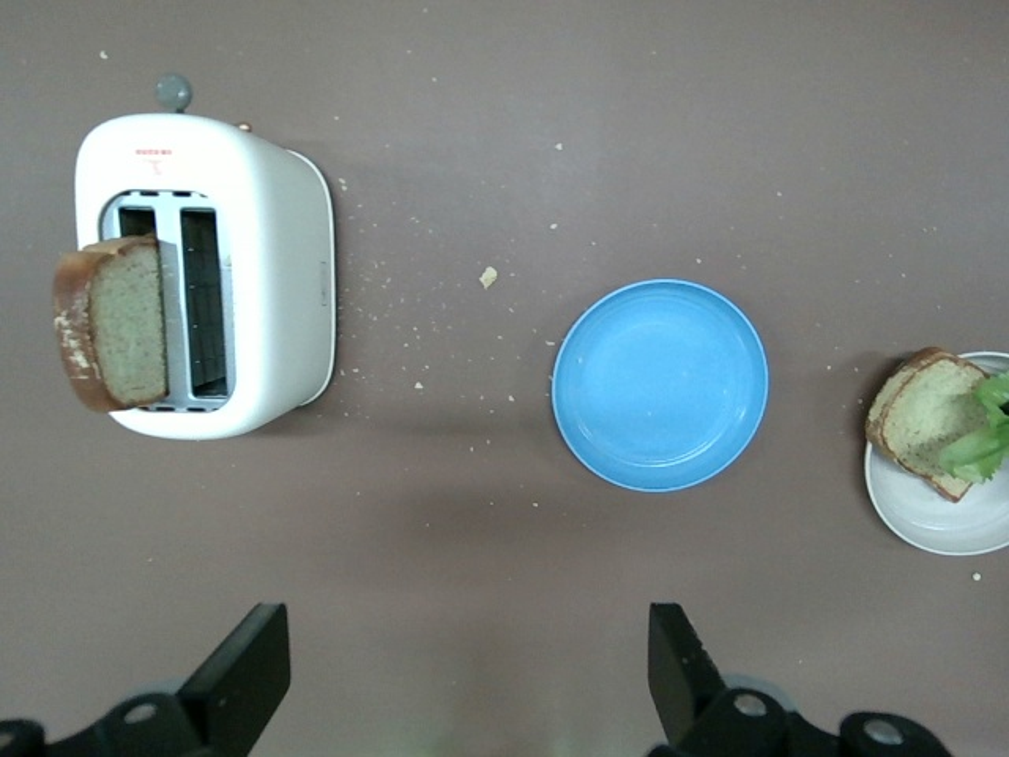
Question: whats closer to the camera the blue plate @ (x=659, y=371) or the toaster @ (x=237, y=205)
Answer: The toaster sits closer.

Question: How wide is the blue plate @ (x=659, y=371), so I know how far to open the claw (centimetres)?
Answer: Around 19.6 cm across.

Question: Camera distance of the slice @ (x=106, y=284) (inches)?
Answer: The depth is 14.1 in.

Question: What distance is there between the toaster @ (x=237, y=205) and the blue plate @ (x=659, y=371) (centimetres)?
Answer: About 38.0 cm apart.

